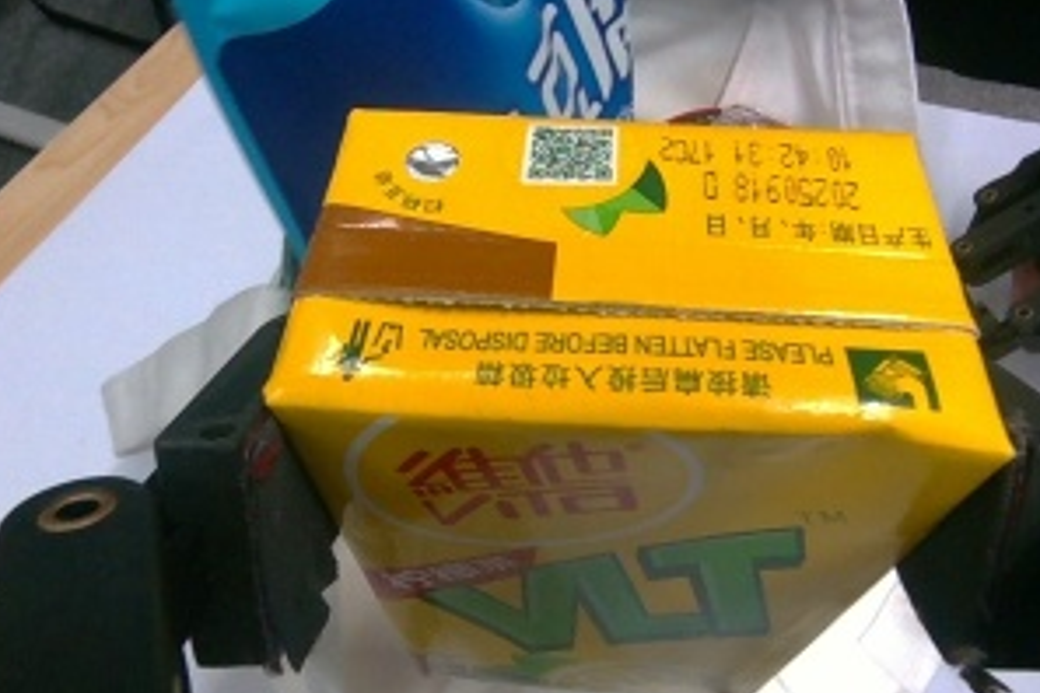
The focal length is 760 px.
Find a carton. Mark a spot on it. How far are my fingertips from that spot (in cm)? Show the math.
Where the fingertips would meet: at (594, 373), depth ~ 11.2 cm
Carton: at (632, 397), depth ~ 6.0 cm
Forward = object depth - fingertip depth = 6.0 - 11.2 = -5.2 cm
Right of the fingertips ~ -0.2 cm
Down from the fingertips ~ -0.1 cm
Straight-line distance = sqrt(forward**2 + right**2 + down**2) = sqrt((-5.2)**2 + (-0.2)**2 + (-0.1)**2) = 5.2 cm
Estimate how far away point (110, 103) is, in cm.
47.2
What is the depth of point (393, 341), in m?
0.063
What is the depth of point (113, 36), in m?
1.560
